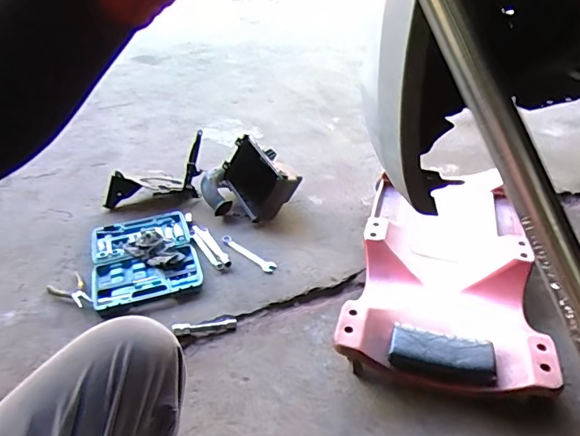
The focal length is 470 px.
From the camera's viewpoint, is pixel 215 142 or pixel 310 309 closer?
pixel 310 309

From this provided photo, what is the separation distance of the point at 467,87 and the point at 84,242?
1420 millimetres

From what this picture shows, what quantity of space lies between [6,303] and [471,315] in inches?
45.11

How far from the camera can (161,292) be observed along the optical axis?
1216 millimetres

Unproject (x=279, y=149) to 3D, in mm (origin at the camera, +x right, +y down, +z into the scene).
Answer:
(-47, -295, 2028)

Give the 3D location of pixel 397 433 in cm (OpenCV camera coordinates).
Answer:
(20.2, 40.4, 88.6)

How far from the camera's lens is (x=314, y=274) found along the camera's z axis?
1278mm

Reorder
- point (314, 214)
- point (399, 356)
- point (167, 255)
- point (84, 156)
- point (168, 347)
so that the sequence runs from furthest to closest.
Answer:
1. point (84, 156)
2. point (314, 214)
3. point (167, 255)
4. point (399, 356)
5. point (168, 347)

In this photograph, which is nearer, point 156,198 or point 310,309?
point 310,309

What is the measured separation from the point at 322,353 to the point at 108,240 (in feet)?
2.46

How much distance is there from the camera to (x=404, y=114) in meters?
0.42

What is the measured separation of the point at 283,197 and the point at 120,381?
1011 millimetres

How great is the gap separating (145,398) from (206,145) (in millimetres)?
1705

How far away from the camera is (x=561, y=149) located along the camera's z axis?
1774 mm

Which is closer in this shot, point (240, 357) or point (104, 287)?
point (240, 357)

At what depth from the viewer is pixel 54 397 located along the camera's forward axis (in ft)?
1.52

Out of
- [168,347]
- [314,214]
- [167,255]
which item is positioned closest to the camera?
[168,347]

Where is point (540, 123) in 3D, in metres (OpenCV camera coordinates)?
(1.084, -0.409, 2.038)

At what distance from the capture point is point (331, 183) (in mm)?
1726

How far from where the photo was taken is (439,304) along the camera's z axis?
107.8 cm

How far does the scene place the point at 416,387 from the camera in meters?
0.94

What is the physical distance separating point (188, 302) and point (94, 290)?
0.816ft

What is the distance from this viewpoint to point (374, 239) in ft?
4.17
